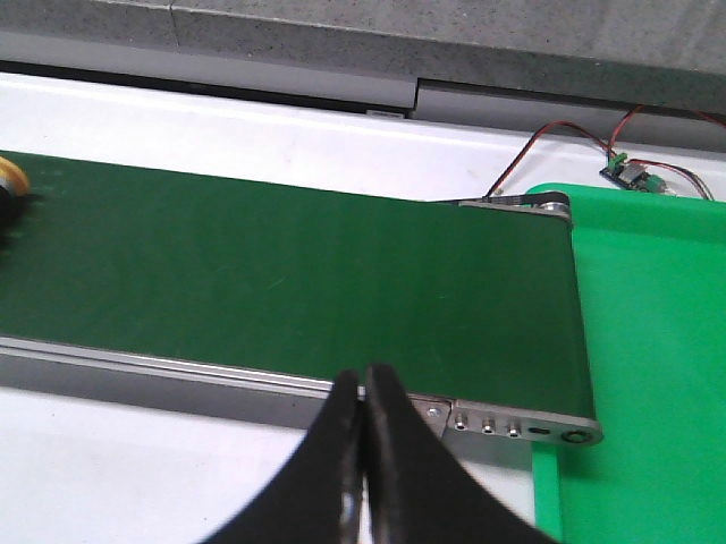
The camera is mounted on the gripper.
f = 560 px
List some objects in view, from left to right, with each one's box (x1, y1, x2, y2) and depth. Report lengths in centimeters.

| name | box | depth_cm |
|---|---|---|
| dark green board | [0, 153, 592, 417] | 34.1 |
| dark green board | [537, 185, 726, 544] | 44.9 |

